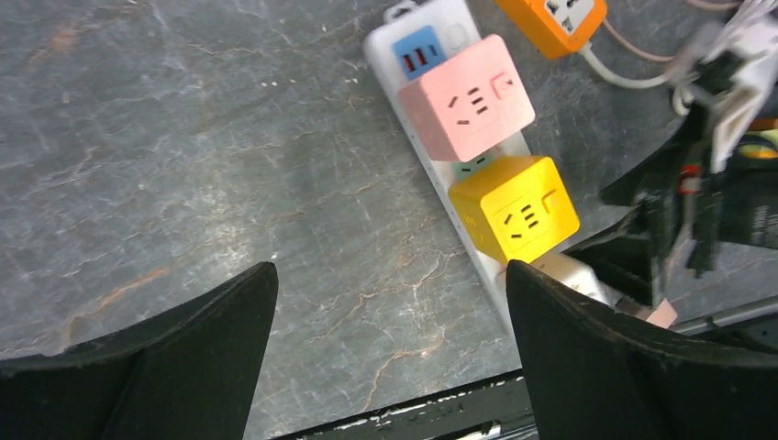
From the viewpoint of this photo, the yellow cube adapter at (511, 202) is 259 millimetres away.
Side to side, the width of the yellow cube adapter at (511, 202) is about 75 millimetres.
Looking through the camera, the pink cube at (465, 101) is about 239 millimetres away.
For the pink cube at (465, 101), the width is 72 millimetres.
